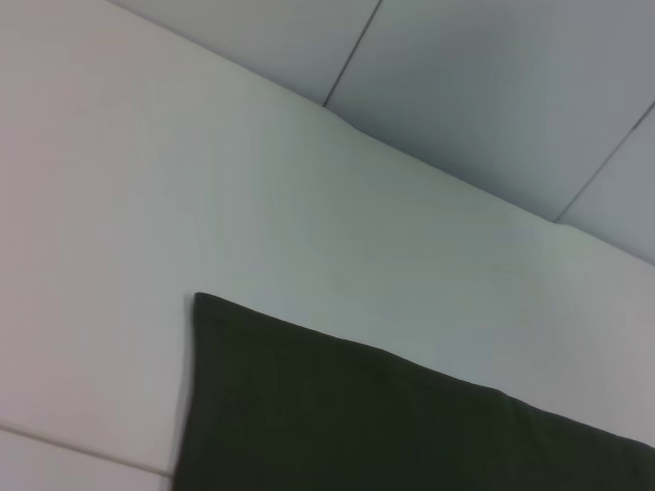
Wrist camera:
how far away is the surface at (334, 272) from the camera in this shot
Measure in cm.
50.9 cm
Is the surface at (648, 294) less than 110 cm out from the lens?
Yes
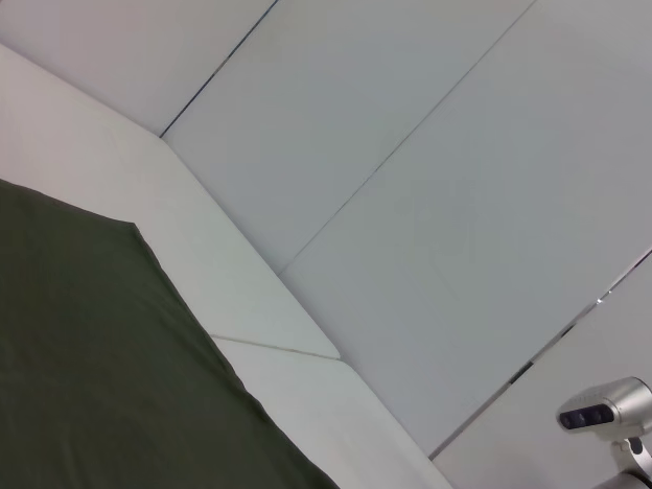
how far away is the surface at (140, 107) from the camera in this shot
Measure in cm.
115.6 cm
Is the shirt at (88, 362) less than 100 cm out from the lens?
Yes
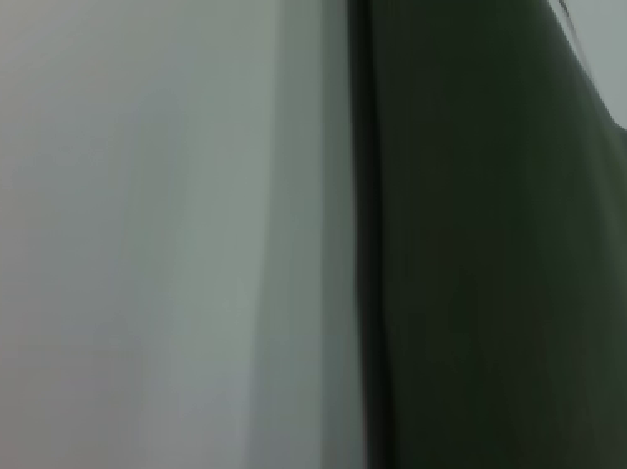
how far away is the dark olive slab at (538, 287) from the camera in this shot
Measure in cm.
19.2 cm
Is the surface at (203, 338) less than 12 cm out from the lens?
No
